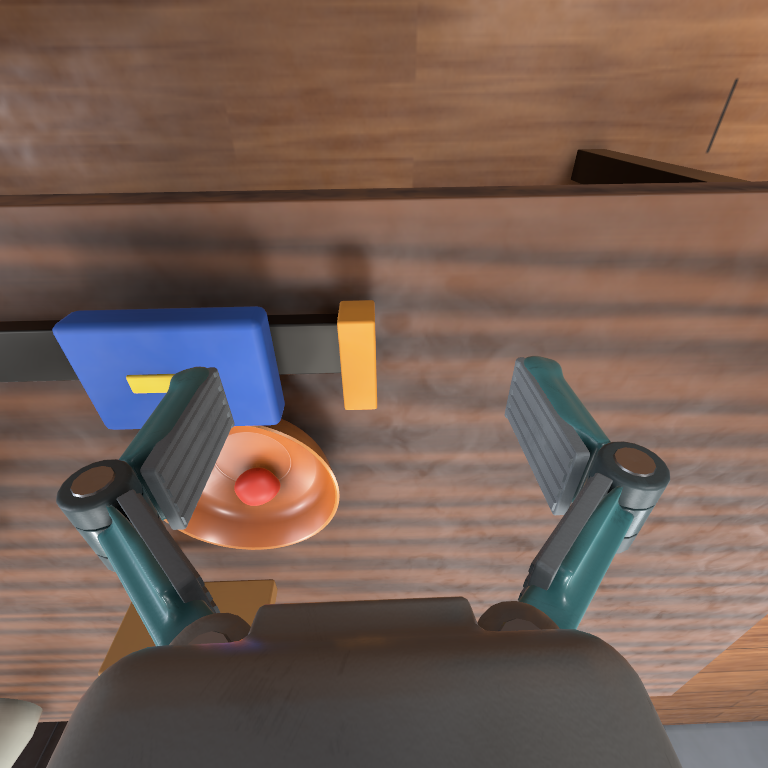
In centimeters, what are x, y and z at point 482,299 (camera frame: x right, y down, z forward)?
(7.8, -6.7, 31.4)

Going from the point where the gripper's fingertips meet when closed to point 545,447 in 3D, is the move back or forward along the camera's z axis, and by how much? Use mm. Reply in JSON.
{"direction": "back", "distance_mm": 27}

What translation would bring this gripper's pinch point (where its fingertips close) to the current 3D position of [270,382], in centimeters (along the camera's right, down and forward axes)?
(-7.4, -0.3, 13.9)

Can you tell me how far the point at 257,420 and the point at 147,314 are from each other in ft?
0.327

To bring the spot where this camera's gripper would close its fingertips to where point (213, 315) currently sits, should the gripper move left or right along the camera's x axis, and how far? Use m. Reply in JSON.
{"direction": "left", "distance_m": 0.104}

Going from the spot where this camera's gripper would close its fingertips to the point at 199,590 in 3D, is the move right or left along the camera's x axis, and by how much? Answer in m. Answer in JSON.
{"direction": "left", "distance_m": 0.029}

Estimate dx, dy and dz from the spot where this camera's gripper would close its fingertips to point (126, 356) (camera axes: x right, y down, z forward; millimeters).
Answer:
(-161, -20, 120)

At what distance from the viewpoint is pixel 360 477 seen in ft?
1.419

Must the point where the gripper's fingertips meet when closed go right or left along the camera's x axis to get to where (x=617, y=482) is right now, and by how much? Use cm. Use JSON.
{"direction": "right", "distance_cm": 5.7}

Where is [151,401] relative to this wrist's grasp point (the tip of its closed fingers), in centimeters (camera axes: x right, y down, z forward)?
(-15.8, 1.0, 14.2)

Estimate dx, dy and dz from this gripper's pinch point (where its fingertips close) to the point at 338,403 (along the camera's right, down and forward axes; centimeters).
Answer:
(-3.7, 1.6, 23.5)

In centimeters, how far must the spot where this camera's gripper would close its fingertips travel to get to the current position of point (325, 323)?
16.5

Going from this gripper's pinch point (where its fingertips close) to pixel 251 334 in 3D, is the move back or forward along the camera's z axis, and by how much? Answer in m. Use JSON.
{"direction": "forward", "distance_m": 0.114}

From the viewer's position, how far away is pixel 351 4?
766 mm

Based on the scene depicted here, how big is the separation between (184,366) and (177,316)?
0.108 ft

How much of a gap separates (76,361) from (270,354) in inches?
4.83

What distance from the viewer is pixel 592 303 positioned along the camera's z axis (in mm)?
319

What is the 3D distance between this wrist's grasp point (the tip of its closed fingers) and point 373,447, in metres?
0.277

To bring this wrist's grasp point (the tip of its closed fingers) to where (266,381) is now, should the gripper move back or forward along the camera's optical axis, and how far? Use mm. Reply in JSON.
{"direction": "forward", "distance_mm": 136}

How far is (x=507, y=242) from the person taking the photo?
28.9 centimetres
